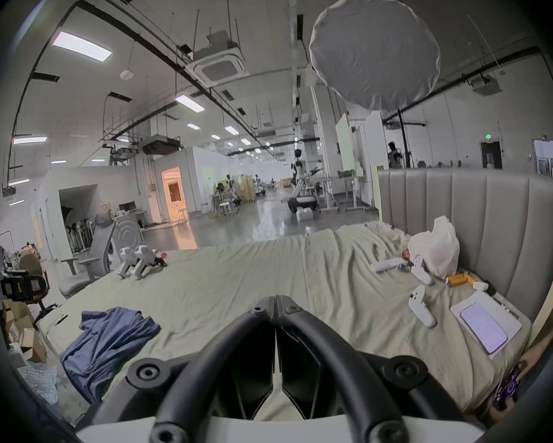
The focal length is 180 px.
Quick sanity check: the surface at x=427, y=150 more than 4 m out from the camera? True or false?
True
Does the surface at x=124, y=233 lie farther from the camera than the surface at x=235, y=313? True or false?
True
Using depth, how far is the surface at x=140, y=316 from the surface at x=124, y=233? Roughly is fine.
2.5 m
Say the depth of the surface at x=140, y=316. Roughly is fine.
0.4 m
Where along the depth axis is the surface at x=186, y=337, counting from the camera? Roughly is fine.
0.4 m
